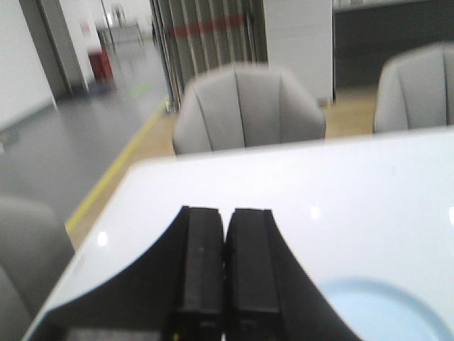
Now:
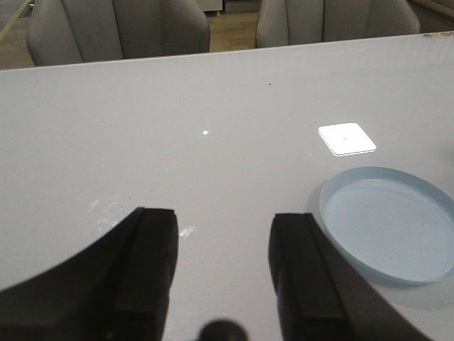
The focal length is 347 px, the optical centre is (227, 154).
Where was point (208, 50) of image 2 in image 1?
[324, 139]
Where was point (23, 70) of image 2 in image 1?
[169, 162]
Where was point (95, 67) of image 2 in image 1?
[225, 158]
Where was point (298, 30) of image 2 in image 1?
[419, 116]
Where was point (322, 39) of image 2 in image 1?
[448, 123]
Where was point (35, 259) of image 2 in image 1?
hidden
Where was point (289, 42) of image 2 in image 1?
[409, 127]
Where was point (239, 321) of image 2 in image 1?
out of view
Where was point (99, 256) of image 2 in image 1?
on the gripper
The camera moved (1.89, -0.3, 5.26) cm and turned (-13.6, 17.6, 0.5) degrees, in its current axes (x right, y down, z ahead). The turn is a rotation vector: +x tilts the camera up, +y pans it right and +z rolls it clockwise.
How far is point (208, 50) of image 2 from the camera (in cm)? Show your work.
Match in image 1: (324, 139)
Lens distortion: small
With the camera's turn undone = (324, 139) rotated by (13.6, -17.6, -0.5) degrees = (216, 55)
Shift in x = 216 - 208 = 8 px, too small to triangulate
Depth by eye ≈ 102.5 cm
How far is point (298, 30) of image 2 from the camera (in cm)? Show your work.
Match in image 1: (419, 116)
Lens distortion: small
With the camera's turn undone = (419, 116) rotated by (13.6, -17.6, -0.5) degrees = (302, 36)
Shift in y = 36 - 30 = 6 px, too small to triangulate
Depth by eye ≈ 104.0 cm
